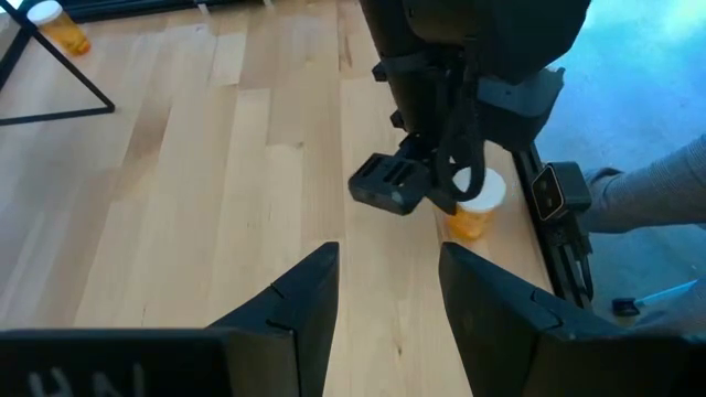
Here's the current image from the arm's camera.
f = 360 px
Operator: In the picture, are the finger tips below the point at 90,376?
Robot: no
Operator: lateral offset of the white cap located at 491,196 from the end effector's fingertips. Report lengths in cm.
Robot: right: 10.7 centimetres
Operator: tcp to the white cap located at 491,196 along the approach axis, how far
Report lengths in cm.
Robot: 19.8 centimetres
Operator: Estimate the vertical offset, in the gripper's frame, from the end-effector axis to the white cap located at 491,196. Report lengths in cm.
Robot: down: 4.7 centimetres
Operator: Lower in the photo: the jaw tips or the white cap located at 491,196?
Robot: the jaw tips
